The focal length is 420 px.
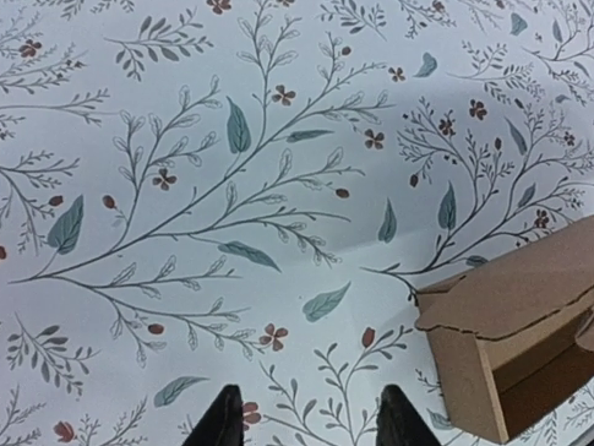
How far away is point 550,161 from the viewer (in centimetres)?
29.1

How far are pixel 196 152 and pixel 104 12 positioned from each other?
0.117 m

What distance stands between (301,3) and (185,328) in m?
0.221

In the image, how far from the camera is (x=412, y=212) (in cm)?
25.2

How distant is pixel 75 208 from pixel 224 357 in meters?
0.113

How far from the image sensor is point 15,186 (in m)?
0.198

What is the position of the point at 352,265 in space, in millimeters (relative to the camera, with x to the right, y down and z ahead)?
(31, 24, 237)

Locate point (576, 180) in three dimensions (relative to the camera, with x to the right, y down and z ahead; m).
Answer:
(0.234, -0.031, 0.295)

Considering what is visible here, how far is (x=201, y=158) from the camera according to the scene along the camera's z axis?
0.226 m

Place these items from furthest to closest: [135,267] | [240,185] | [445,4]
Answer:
1. [445,4]
2. [240,185]
3. [135,267]

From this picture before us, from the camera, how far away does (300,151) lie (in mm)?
241

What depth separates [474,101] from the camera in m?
0.280

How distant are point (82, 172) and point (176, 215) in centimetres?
5.9

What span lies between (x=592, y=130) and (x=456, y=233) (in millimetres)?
201

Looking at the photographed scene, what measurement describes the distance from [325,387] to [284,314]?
48mm

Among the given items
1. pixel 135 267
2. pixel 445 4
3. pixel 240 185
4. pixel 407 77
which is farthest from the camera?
pixel 445 4

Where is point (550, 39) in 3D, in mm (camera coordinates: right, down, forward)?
(243, -172, 322)

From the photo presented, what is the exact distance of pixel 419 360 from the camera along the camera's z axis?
0.775 feet

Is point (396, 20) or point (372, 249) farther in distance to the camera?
point (396, 20)

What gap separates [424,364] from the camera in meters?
0.237

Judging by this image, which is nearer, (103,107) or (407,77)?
(103,107)

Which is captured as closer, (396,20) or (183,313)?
(183,313)

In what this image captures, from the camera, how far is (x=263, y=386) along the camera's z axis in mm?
214
